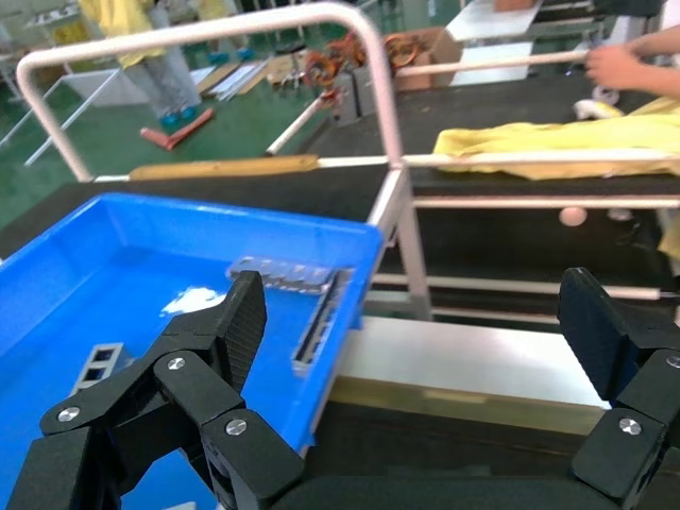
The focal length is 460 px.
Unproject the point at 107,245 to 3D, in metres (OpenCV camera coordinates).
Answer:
(-0.287, -0.011, 0.602)

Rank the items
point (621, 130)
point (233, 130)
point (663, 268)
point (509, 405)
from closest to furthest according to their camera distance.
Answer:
point (509, 405) < point (621, 130) < point (663, 268) < point (233, 130)

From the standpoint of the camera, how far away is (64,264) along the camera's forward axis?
54.8cm

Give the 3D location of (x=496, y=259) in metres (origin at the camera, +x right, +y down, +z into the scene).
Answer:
(0.469, 0.014, 1.343)

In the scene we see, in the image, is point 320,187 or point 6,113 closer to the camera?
point 320,187

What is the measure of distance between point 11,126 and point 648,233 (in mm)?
5101

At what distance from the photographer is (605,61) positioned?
108.8cm

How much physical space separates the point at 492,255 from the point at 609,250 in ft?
1.129

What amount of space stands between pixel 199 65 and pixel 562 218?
436.7 centimetres

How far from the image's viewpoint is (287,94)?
4.120 meters

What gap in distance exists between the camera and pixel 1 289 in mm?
489

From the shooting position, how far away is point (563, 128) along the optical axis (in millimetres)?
1037

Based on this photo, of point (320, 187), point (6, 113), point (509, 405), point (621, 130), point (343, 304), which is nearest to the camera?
point (343, 304)

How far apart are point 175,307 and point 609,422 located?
498 millimetres

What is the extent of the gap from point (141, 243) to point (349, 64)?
3.033 feet

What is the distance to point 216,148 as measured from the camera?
340.2cm

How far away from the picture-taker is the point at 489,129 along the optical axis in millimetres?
1229

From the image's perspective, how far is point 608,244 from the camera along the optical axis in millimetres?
1319

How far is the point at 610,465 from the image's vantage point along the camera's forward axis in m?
0.071

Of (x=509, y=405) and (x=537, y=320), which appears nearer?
(x=509, y=405)

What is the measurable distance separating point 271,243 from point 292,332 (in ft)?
0.374

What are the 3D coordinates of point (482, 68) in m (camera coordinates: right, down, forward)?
(0.482, -0.629, 1.521)

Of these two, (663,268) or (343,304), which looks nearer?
(343,304)
